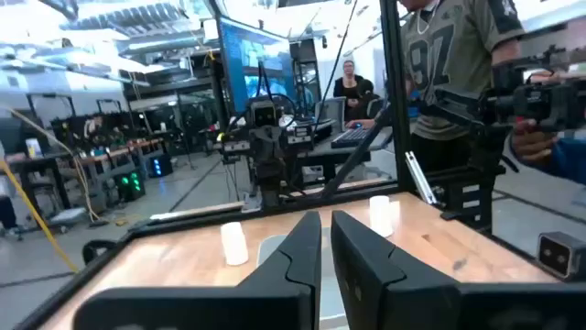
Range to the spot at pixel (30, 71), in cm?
Maybe 424.9 cm.
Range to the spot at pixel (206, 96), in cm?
Maybe 507.9 cm.
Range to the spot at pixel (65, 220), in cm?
Maybe 356.1 cm.
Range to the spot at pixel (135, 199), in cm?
Maybe 417.6 cm.
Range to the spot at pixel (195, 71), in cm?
Maybe 508.1 cm.
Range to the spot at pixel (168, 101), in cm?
Maybe 490.1 cm.
